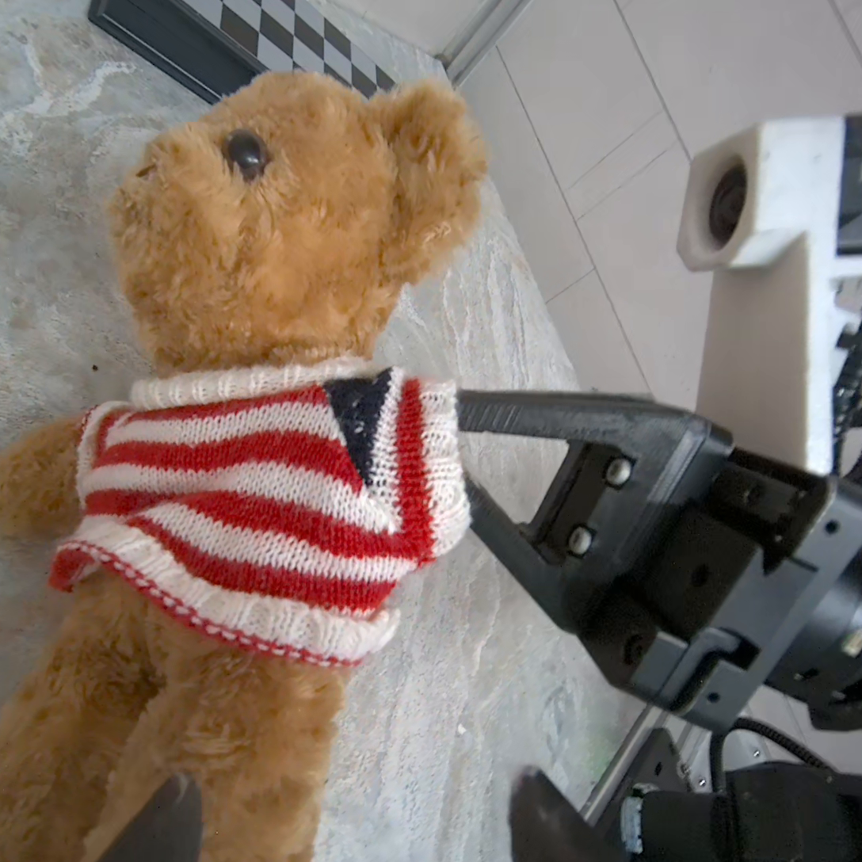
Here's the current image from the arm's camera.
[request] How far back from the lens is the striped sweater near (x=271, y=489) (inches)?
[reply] 5.7 in
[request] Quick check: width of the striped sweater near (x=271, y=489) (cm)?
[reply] 7.5 cm
